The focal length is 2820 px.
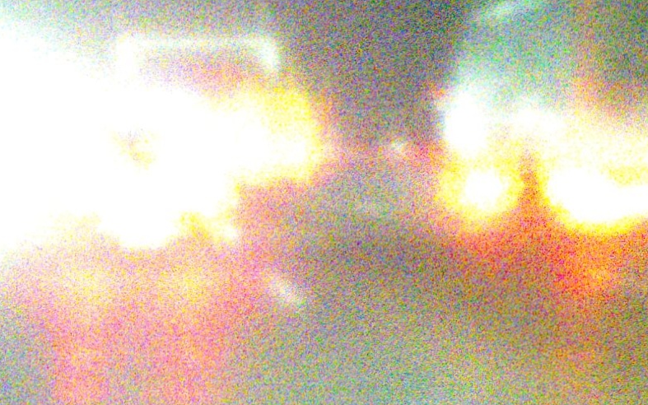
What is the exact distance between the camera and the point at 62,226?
103ft

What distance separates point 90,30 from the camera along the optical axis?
57.8 m

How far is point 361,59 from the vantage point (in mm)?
58090

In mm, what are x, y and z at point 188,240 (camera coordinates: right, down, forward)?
(-1512, 426, 31566)

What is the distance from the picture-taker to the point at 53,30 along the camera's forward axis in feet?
189

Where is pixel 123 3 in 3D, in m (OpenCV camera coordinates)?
(-4.12, -4.06, 57.81)

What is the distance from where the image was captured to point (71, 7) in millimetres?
57583

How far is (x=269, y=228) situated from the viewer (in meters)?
31.8

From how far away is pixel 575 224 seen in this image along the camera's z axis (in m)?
39.4

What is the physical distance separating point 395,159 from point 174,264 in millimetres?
26814

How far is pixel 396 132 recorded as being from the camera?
58449mm

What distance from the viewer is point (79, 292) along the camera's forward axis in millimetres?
31604

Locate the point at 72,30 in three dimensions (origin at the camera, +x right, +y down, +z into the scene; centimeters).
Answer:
(-516, -352, 5778)
